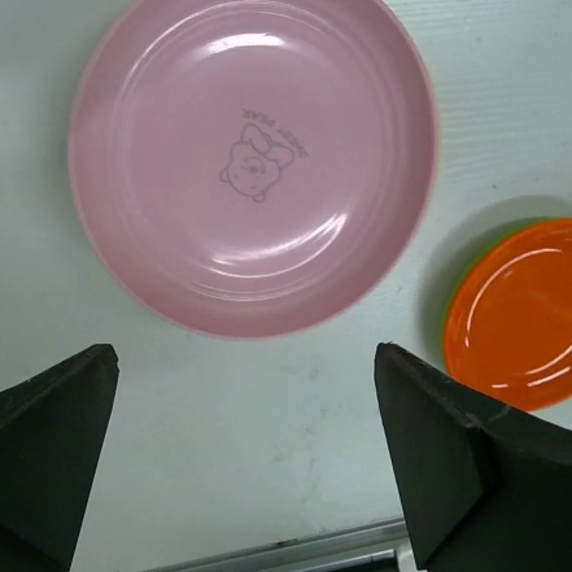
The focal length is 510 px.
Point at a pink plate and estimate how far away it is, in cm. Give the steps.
Pixel: (253, 139)
Opposite edges: (69, 158), (435, 158)
Size in the image = 435 - 69 = 366 px
Actual size: about 20.4 cm
Distance = focal length * actual size / size in the image = 510 * 20.4 / 366 = 28.4 cm
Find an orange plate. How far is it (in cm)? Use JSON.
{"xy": [541, 317], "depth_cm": 36.8}
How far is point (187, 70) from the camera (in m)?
0.280
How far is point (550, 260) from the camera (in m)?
0.349
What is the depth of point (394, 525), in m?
0.444
